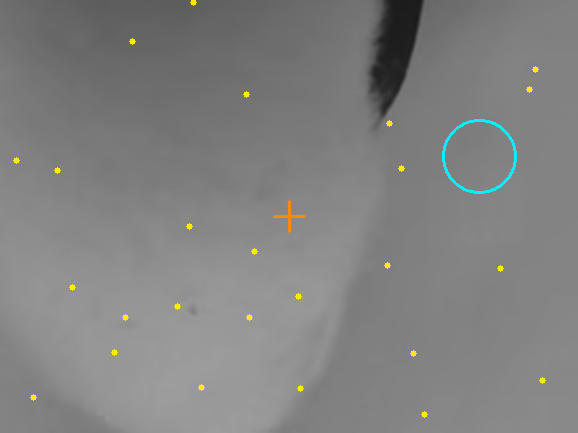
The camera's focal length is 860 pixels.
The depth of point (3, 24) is 11 cm.
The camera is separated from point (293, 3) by 12 cm.
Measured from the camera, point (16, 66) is 12 cm away.
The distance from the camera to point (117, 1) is 11 cm.
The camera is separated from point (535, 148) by 19 cm.
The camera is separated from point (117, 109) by 12 cm.
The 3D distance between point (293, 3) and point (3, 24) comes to 4 cm.
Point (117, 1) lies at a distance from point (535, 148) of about 11 cm.
